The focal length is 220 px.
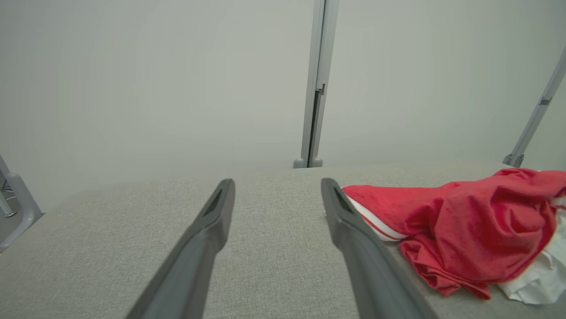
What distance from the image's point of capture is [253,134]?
74.8cm

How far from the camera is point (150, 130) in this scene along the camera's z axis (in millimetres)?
681

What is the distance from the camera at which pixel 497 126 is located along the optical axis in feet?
2.974

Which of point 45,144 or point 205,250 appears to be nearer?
point 205,250

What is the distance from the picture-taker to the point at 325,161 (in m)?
0.856

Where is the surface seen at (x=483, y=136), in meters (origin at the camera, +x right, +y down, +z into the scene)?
(0.882, -0.147, 0.922)

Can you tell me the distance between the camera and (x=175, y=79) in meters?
0.625

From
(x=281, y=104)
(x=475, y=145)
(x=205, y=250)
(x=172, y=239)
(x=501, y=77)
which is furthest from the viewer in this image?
(x=475, y=145)

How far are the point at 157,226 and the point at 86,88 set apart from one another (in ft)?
1.863

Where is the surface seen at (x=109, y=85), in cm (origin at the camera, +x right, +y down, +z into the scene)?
(-49.3, -24.1, 59.9)

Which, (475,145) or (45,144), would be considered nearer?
(45,144)

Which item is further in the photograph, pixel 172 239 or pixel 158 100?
pixel 158 100

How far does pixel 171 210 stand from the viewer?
1.104 ft

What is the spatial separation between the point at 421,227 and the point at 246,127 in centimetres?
59.7

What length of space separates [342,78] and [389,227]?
0.583 m

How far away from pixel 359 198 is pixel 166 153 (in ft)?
2.187

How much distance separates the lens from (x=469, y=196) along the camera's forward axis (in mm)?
202

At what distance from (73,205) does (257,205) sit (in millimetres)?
322

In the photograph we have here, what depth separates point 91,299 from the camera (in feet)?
0.695

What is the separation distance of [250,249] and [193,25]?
605 millimetres

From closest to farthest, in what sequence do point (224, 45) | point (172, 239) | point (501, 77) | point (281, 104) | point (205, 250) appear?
point (205, 250) < point (172, 239) < point (224, 45) < point (281, 104) < point (501, 77)

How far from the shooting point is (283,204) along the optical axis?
35.3cm

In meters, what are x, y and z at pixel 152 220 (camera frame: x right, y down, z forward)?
(-0.192, 0.074, 0.315)
